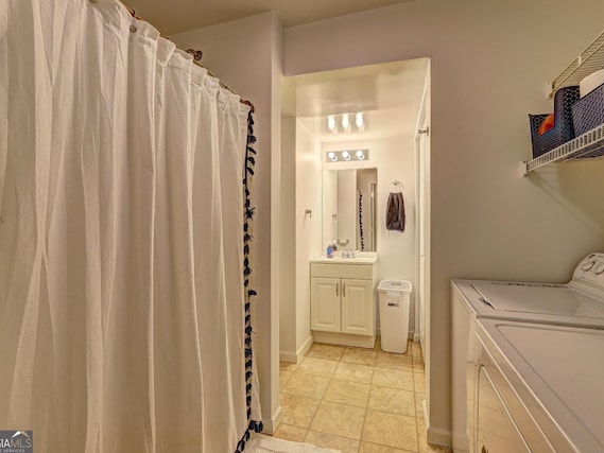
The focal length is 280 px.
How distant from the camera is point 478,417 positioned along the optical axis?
3.27 feet

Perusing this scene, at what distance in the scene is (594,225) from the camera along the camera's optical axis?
1.44 meters

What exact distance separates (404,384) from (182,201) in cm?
220

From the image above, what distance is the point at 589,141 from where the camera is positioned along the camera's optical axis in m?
0.96

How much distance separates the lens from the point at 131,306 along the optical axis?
0.93 m

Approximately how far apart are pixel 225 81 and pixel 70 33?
1.17 m

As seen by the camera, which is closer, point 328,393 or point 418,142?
point 328,393

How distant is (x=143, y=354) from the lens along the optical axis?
0.93 meters

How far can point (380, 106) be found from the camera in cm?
241

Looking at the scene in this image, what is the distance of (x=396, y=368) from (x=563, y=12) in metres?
2.68

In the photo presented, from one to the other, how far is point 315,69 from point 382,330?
2.45 m

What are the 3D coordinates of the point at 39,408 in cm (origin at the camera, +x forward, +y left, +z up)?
(70, 64, -45)

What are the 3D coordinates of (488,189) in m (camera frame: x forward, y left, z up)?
(1.57, -1.04, 0.21)

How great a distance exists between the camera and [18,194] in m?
0.64

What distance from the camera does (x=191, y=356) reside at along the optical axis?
1110 millimetres

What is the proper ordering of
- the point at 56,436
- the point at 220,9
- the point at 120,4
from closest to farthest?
the point at 56,436 → the point at 120,4 → the point at 220,9

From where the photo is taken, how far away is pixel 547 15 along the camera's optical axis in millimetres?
1492

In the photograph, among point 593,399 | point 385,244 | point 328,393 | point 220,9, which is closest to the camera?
point 593,399

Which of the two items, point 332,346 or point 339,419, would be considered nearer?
point 339,419

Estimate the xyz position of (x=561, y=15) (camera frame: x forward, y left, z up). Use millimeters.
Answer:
(1477, -1365, 1112)

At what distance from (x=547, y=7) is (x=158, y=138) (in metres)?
2.06

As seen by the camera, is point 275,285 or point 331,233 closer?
point 275,285

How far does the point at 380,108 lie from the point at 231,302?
2.02 metres
